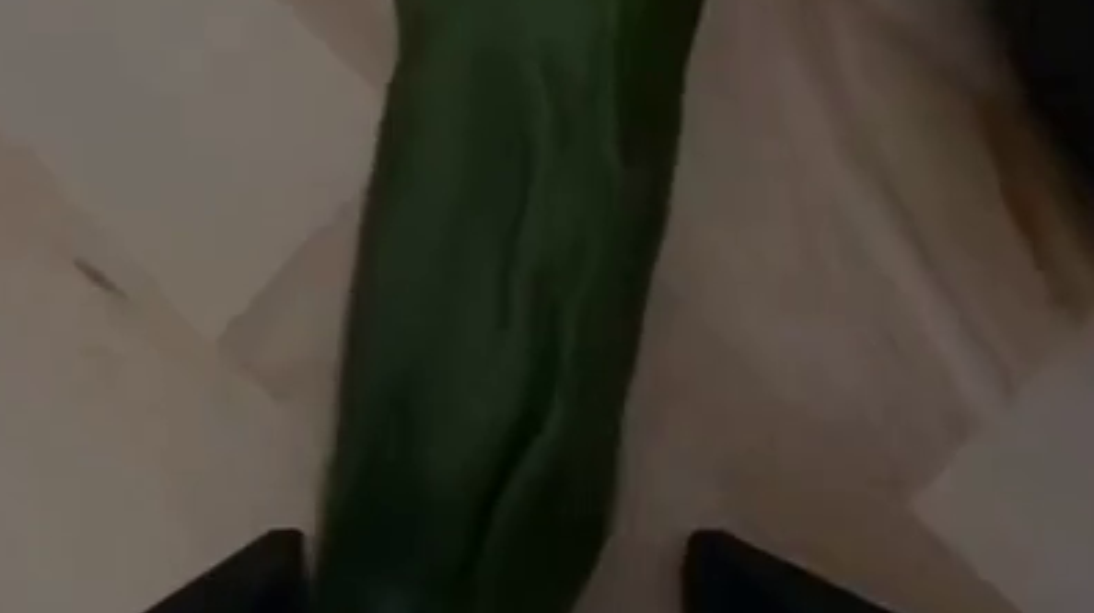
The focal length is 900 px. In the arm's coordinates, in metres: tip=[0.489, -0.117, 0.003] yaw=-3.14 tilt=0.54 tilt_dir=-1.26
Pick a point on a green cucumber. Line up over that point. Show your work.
Green cucumber: at (509, 332)
Going straight down, the gripper lands at: (513, 578)
Offset right in the image ≈ 0.002 m
Offset up in the image ≈ 0.026 m
Image right, in the arm's axes = (cos(yaw), sin(yaw)) = (cos(-3.14), sin(-3.14)) = (-1.000, -0.002)
Image up, in the arm's axes = (-sin(yaw), cos(yaw)) = (0.002, -1.000)
Move = offset right × image right + offset up × image up = 0.002 × (-1.000, -0.002) + 0.026 × (0.002, -1.000) = (-0.002, -0.026) m
New position = tip + move = (0.489, -0.117) + (-0.002, -0.026) = (0.487, -0.143) m
Distance to move = √((-0.002)² + (-0.026)²) = 0.026 m
Already lined up (within 0.02 m)? 0.026 ≥ 0.02, so no
